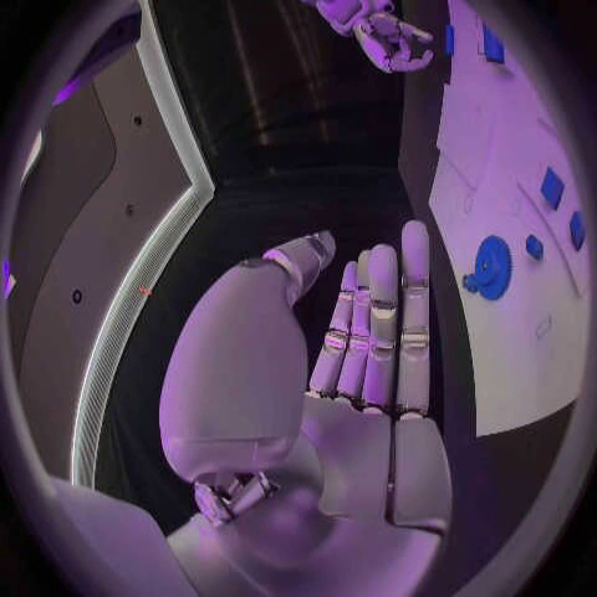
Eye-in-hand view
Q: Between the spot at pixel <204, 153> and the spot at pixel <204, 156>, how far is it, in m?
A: 0.023 meters
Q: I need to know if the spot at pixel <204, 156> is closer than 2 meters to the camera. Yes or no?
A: yes
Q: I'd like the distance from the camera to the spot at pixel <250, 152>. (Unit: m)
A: 0.943 meters
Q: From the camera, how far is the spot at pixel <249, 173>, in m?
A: 1.069 meters
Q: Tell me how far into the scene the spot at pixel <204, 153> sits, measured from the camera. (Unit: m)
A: 1.120 meters
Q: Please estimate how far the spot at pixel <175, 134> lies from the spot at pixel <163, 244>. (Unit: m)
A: 0.881 meters
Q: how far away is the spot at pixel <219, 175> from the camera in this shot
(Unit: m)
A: 1.222 meters
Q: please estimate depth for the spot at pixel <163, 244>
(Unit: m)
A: 0.947 meters
